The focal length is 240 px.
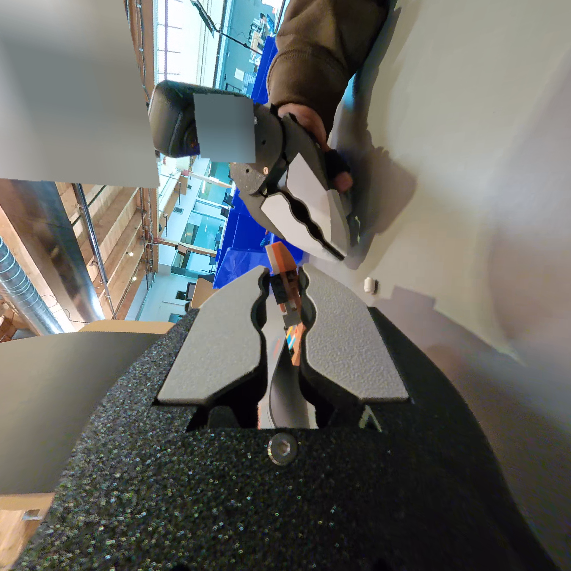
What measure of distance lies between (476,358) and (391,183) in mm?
142

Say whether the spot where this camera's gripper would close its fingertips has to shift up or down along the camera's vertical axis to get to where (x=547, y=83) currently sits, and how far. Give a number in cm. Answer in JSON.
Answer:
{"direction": "up", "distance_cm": 7.8}

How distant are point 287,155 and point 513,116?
0.141 m

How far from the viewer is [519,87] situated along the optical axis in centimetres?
11.5

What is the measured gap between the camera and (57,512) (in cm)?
4.5

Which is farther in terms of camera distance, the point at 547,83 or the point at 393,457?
the point at 547,83

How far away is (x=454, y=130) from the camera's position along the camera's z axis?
0.475 feet

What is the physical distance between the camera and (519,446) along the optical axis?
0.286ft

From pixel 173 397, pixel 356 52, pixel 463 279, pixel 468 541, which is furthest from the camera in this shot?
pixel 356 52

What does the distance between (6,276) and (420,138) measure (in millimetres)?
3395

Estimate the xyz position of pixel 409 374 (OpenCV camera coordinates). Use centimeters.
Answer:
(3.6, 2.6, 6.9)

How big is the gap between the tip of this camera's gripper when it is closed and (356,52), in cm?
28.4

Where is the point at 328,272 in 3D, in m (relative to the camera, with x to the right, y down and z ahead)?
(0.046, -0.014, 0.259)

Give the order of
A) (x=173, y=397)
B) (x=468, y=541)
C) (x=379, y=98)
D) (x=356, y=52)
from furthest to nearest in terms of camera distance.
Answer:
(x=356, y=52), (x=379, y=98), (x=173, y=397), (x=468, y=541)

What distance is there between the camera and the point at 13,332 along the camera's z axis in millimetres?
3529

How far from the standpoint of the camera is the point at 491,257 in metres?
0.110

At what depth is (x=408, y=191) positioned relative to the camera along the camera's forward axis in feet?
0.558

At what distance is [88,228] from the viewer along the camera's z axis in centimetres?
408.0

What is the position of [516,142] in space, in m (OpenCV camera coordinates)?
(0.107, -0.066, 0.111)

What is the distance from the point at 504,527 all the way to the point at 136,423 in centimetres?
7.7

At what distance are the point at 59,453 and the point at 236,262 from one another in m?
0.469

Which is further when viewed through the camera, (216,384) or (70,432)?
(70,432)

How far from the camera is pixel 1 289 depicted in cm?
232.7

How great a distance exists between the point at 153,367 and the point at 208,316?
1.00 inches

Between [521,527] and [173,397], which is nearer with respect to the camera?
[521,527]

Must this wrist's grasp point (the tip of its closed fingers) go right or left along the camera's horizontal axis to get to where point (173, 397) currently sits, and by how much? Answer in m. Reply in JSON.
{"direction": "left", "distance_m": 0.029}

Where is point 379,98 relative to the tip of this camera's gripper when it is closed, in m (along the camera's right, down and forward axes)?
(0.093, -0.174, 0.092)
